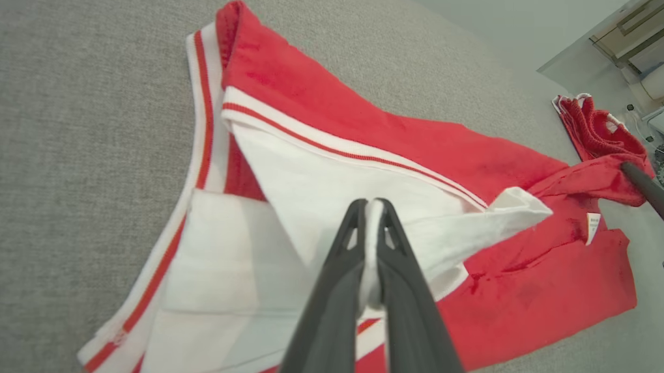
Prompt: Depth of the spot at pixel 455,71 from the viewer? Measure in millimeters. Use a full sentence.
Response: The camera sees the spot at pixel 455,71 at a depth of 301 millimeters.

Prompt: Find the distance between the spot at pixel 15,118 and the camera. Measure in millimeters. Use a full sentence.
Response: The z-distance from the camera to the spot at pixel 15,118 is 119 millimeters.

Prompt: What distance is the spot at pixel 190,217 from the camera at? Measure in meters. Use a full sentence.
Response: Relative to the camera, the spot at pixel 190,217 sits at a depth of 0.114 meters.

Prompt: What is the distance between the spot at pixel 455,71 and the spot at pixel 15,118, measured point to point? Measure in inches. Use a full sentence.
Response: The Euclidean distance from the spot at pixel 455,71 to the spot at pixel 15,118 measures 12.3 inches.

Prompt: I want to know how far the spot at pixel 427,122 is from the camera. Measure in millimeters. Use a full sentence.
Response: The camera sees the spot at pixel 427,122 at a depth of 217 millimeters.

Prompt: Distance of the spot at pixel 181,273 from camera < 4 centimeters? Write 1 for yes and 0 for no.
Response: 0

